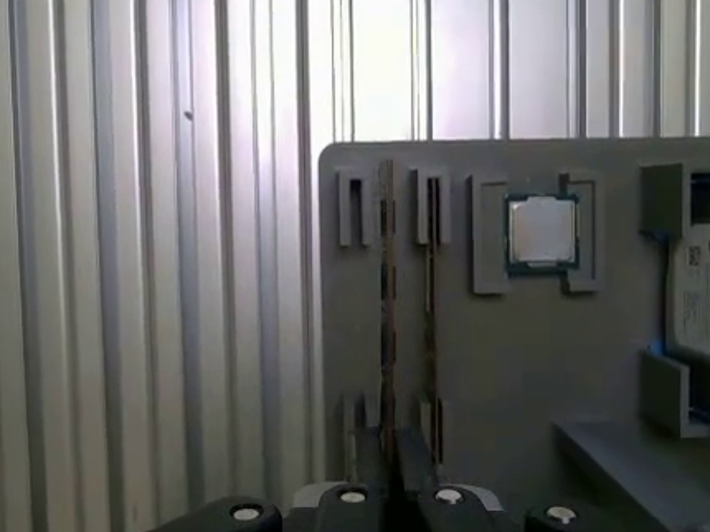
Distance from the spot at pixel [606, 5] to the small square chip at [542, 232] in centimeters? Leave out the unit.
11.9
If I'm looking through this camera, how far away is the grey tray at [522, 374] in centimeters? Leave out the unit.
33.1
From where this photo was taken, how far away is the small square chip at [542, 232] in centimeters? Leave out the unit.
31.3
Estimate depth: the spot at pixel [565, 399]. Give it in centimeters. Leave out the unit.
33.3
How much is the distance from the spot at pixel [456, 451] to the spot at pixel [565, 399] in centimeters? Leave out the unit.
6.1
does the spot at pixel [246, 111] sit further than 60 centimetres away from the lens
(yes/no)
No.
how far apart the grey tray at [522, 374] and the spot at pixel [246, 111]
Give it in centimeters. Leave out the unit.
18.9
